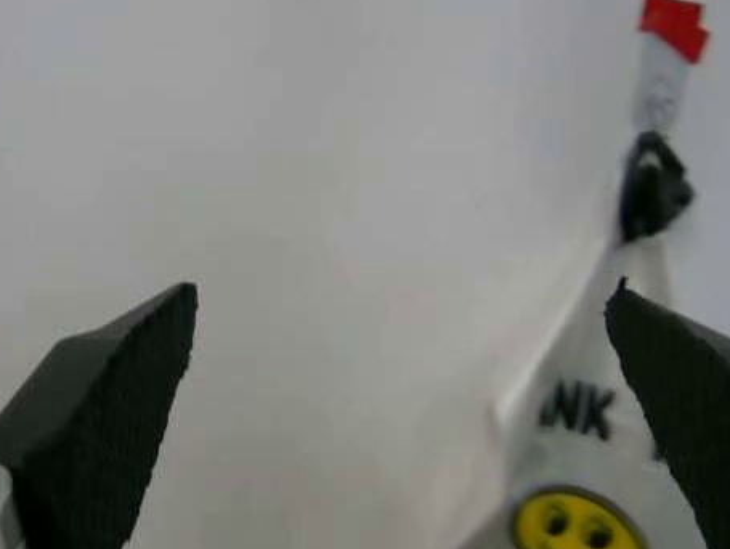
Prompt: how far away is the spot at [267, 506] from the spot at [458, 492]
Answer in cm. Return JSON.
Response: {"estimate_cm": 16}

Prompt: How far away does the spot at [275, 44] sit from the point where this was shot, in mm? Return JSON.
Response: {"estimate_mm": 389}

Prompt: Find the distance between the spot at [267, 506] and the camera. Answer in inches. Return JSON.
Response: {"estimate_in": 17}

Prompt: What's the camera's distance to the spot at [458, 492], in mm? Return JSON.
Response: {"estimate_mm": 442}

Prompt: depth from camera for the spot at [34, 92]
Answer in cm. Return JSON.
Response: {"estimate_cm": 38}

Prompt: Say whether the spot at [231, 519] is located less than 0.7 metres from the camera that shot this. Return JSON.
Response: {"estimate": true}

